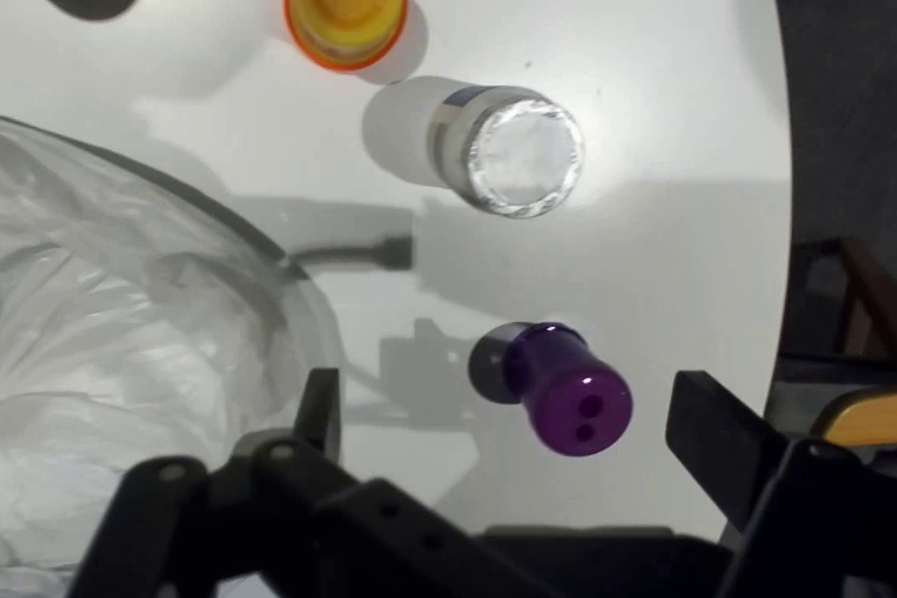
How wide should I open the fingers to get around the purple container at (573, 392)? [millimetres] 39 millimetres
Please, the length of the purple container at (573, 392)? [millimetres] 69 millimetres
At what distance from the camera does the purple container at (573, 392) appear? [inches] 10.2 inches
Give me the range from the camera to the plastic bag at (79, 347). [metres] 0.300 metres
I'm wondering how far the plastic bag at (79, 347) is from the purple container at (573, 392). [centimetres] 23.2 centimetres
